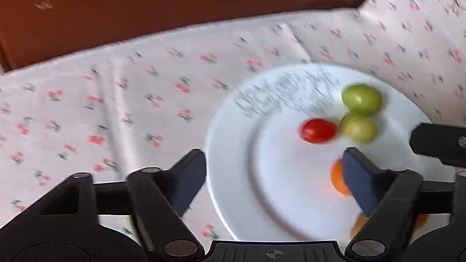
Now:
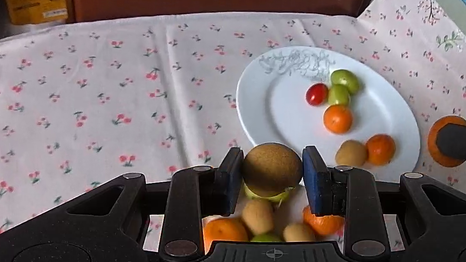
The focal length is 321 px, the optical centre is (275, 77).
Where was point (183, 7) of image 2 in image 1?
[132, 31]
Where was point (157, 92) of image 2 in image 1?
[105, 164]
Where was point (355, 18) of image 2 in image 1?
[357, 10]
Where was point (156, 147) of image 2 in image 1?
hidden
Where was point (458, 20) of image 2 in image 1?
out of view
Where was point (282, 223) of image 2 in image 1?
out of view
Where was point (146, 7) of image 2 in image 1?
[86, 39]
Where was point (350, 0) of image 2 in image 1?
out of view
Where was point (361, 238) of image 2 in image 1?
on the gripper
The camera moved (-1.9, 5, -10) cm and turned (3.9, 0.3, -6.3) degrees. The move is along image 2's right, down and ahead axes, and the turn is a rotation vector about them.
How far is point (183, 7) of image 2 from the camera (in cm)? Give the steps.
In image 1: (132, 31)
Lens distortion: too large to triangulate
Depth ~ 39.7 cm
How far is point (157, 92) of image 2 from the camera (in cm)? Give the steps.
In image 1: (105, 164)
Lens distortion: too large to triangulate
Depth ~ 30.7 cm
